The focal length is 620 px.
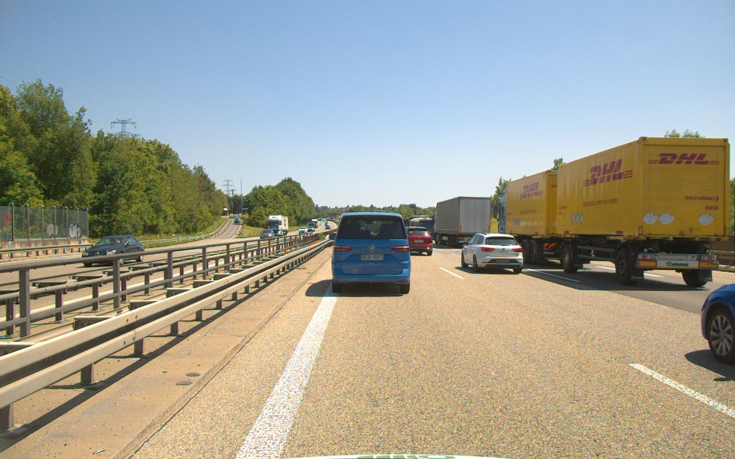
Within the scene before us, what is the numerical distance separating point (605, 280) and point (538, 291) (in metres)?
5.04

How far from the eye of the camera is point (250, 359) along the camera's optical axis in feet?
24.0

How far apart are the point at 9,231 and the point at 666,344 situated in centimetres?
4964

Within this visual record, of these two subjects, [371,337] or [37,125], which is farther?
[37,125]

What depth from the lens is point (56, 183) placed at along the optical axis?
5597cm

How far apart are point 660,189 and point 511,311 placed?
7.98 meters

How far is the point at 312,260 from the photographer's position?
28511mm

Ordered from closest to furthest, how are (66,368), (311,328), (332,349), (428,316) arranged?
(66,368)
(332,349)
(311,328)
(428,316)

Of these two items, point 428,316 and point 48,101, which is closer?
point 428,316

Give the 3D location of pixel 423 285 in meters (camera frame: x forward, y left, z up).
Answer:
(16.96, -1.38, -1.56)

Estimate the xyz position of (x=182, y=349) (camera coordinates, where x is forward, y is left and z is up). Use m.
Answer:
(7.54, 2.33, -1.44)

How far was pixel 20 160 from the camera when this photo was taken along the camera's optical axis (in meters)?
48.6

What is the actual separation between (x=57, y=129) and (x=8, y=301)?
53414 millimetres

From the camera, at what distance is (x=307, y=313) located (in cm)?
1135

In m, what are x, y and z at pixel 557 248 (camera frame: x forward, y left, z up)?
(26.52, -7.91, -0.92)

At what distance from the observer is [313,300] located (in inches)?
529

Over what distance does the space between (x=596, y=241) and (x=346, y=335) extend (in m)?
15.5

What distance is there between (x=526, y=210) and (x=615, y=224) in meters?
10.5

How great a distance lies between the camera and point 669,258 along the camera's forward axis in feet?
57.4

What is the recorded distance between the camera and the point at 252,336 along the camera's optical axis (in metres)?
8.80

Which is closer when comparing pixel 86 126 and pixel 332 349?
pixel 332 349

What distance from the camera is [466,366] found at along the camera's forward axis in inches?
275

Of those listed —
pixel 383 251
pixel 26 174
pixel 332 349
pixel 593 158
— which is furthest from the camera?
pixel 26 174
